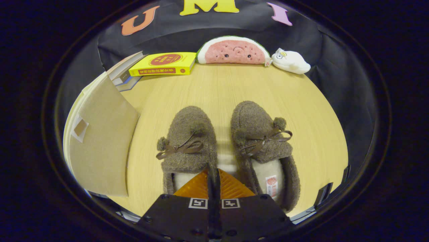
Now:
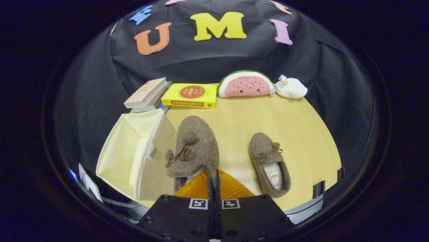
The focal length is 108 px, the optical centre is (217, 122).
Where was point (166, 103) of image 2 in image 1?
[134, 73]
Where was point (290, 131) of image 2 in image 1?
[292, 108]
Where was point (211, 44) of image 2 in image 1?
[198, 18]
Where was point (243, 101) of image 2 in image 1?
[228, 69]
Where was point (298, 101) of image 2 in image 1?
[300, 76]
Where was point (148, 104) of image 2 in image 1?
[116, 77]
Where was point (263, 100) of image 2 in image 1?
[255, 70]
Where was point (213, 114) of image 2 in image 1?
[186, 81]
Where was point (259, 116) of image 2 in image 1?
[250, 86]
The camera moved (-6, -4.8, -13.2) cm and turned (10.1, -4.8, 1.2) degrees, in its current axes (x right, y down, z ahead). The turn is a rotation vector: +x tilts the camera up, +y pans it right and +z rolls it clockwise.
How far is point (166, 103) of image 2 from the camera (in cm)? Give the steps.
Match in image 1: (134, 73)
Lens distortion: too large to triangulate
Estimated depth: about 48.6 cm
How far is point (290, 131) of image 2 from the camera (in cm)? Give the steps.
Match in image 1: (292, 108)
Lens distortion: too large to triangulate
Estimated depth: about 37.6 cm
